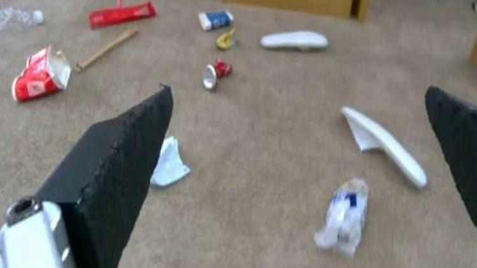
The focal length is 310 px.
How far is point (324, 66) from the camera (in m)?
1.07
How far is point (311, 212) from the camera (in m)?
0.65
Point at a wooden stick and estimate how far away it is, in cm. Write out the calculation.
Position in the image: (131, 33)
Opposite edges: (76, 69), (135, 29)
Apparent size = sqrt((135 - 76)^2 + (69 - 29)^2) = 71 px
True size: about 22.6 cm
Distance from the camera = focal length * true size / apparent size = 310 * 22.6 / 71 = 98.7 cm
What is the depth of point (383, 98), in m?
0.98
